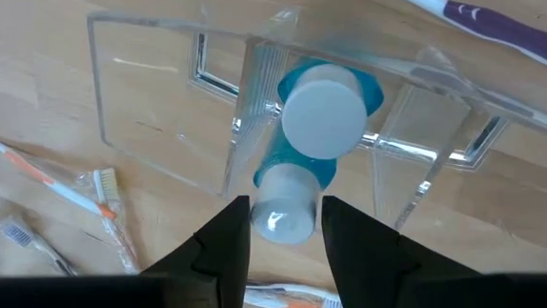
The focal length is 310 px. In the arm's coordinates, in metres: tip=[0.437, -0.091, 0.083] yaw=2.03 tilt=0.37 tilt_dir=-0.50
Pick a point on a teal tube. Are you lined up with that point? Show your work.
Teal tube: pixel (285, 169)
Spot straight below the gripper: (290, 209)
Error right in the image ≈ -0.002 m
Error up in the image ≈ 0.016 m
Image right, in the arm's axes = (cos(yaw), sin(yaw)) = (cos(2.03), sin(2.03)) = (-0.443, 0.896)
Image up, in the arm's axes = (-sin(yaw), cos(yaw)) = (-0.896, -0.443)
Move = error right × image right + error up × image up = -0.002 × (-0.443, 0.896) + 0.016 × (-0.896, -0.443) = (-0.013, -0.009) m
New position = tip + move = (0.437, -0.091) + (-0.013, -0.009) = (0.424, -0.100) m
Distance to move = √((-0.013)² + (-0.009)²) = 0.016 m
Lined up (within 0.02 m)? 0.016 < 0.02, so yes
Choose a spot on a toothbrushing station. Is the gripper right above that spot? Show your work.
Toothbrushing station: pixel (152, 101)
Spot straight below the gripper: (290, 209)
Error right in the image ≈ -0.114 m
Error up in the image ≈ -0.006 m (measured in the arm's xy plane; from this camera angle, the point appears above the landing spot)
Image right, in the arm's axes = (cos(yaw), sin(yaw)) = (cos(2.03), sin(2.03)) = (-0.443, 0.896)
Image up, in the arm's axes = (-sin(yaw), cos(yaw)) = (-0.896, -0.443)
Move = error right × image right + error up × image up = -0.114 × (-0.443, 0.896) + (-0.006) × (-0.896, -0.443) = (0.056, -0.099) m
New position = tip + move = (0.437, -0.091) + (0.056, -0.099) = (0.493, -0.190) m
Distance to move = √(0.056² + (-0.099)²) = 0.114 m
Lined up (within 0.02 m)? 0.114 ≥ 0.02, so no
